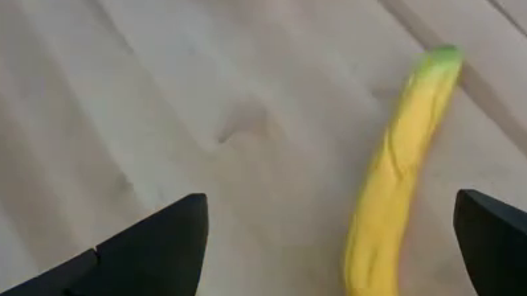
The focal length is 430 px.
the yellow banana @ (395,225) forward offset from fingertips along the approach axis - 2.8 in
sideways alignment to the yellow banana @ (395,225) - right: 1.2 in
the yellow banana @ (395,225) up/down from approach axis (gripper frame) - down: 1.8 in
